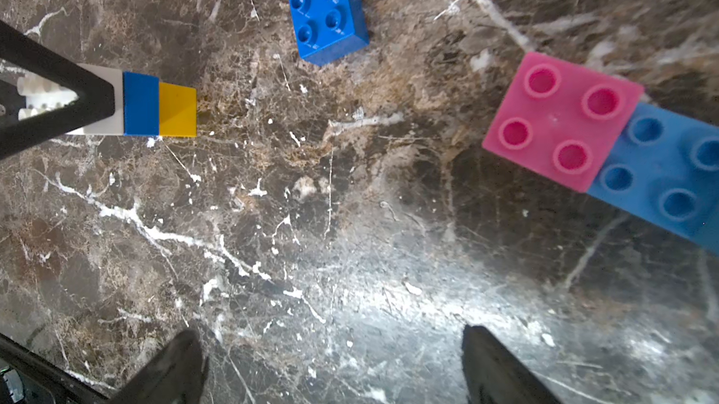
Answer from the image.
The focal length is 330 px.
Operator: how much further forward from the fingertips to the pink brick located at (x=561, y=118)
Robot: ~3.2 centimeters.
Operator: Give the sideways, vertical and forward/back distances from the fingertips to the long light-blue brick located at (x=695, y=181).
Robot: 11.0 centimeters to the right / 3.8 centimeters up / 2.4 centimeters forward.
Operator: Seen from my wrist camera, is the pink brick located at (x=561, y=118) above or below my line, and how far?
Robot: 5.4 centimeters up.
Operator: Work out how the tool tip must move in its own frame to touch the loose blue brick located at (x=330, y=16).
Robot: 0.2 centimeters to the left / 7.5 centimeters up / 10.3 centimeters forward.
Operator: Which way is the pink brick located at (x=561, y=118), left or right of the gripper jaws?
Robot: Right.
